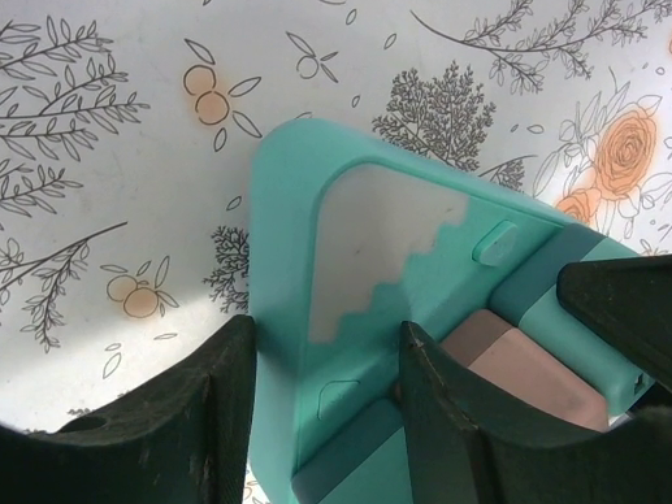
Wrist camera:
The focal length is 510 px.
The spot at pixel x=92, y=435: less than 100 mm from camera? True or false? True
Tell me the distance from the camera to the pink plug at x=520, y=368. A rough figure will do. 143 mm
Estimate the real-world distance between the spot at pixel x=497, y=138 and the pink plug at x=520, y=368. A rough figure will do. 92 mm
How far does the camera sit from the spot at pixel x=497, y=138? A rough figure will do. 195 mm
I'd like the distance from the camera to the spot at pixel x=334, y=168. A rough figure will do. 112 mm
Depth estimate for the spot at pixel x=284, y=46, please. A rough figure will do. 148 mm
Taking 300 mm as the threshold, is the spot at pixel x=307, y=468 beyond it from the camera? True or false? False
